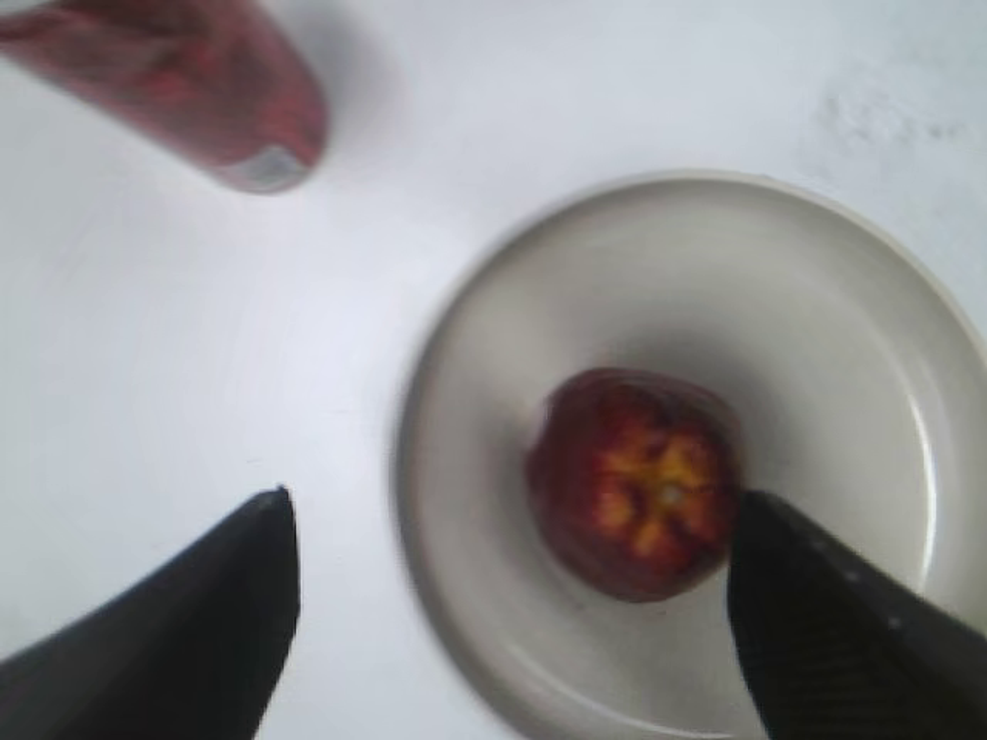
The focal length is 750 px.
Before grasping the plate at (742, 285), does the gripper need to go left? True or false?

False.

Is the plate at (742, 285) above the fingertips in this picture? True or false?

True.

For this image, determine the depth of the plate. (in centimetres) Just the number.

27.2

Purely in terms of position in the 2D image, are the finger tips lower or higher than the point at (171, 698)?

Higher.

